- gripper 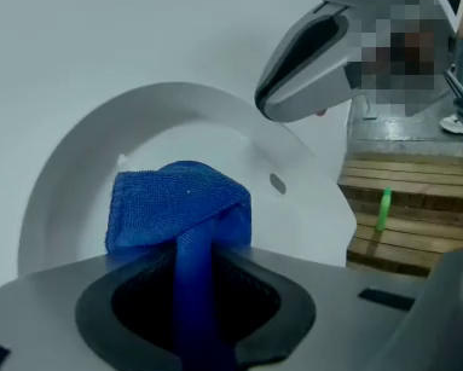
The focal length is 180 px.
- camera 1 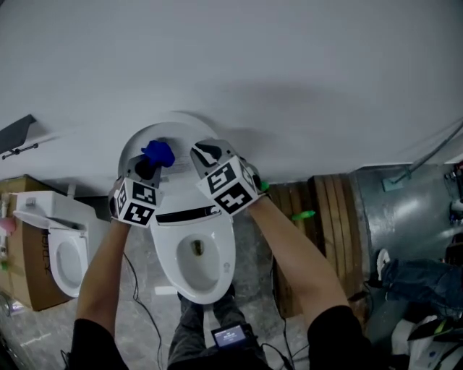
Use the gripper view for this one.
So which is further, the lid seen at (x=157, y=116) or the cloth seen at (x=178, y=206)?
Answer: The lid
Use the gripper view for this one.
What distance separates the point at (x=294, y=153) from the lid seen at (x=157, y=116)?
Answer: Roughly 194mm
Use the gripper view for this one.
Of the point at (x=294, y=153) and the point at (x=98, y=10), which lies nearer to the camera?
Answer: The point at (x=98, y=10)
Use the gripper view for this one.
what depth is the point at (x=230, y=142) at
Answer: Roughly 217mm
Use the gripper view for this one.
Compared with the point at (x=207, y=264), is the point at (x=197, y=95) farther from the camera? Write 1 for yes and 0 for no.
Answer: 1
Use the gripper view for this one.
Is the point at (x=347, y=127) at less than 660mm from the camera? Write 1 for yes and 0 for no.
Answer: 0
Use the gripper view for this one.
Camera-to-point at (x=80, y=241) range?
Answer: Roughly 103mm
